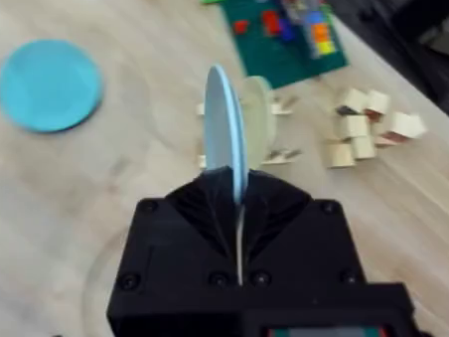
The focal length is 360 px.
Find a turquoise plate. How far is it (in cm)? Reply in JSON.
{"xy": [48, 84], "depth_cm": 44.2}
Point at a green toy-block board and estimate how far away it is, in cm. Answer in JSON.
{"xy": [283, 65], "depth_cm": 52.3}
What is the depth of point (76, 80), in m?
0.450
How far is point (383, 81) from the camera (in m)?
0.565
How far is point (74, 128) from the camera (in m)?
0.445
